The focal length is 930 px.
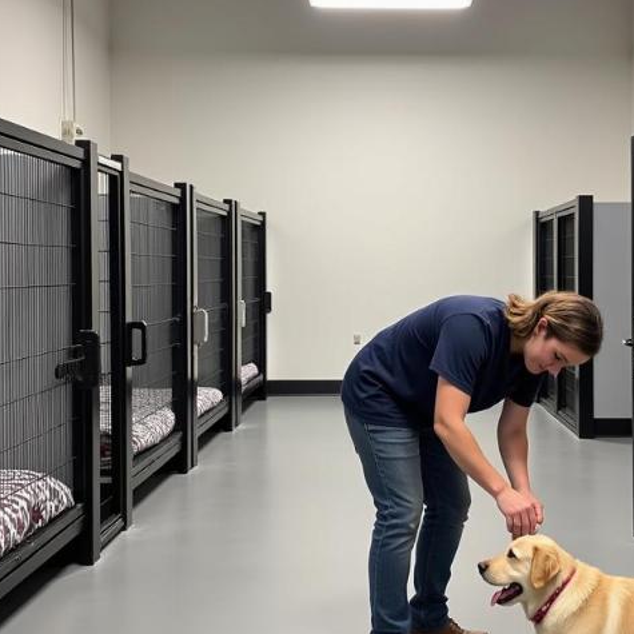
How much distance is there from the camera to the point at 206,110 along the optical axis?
9233 millimetres

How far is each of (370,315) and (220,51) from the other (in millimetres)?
3001

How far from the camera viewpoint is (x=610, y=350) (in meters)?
6.81

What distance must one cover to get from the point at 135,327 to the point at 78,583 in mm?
1199

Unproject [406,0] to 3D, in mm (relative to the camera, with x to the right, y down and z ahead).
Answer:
(745, -2635, 7677)

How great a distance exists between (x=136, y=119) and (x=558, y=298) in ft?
24.6

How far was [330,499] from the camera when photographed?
5.09m

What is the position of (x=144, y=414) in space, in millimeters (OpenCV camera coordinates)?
(-993, 562, 5467)

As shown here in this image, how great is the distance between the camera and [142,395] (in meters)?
5.81

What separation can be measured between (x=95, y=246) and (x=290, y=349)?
5528mm

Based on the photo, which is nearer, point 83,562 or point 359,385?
point 359,385

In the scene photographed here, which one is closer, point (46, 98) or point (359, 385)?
point (359, 385)

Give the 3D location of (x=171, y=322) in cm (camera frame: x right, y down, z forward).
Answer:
(-88, 3, 571)

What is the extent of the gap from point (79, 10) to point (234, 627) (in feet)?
21.5

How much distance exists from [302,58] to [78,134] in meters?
2.43

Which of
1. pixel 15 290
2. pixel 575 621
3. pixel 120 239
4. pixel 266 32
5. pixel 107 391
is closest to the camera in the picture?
pixel 575 621

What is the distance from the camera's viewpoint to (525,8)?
8.99m

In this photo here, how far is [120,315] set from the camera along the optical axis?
441 centimetres

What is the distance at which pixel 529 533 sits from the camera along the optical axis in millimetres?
2390

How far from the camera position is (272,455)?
628 cm

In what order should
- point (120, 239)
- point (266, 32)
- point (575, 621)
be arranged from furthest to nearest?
point (266, 32), point (120, 239), point (575, 621)

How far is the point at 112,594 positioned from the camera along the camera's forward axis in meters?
3.63

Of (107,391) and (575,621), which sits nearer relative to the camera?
(575,621)
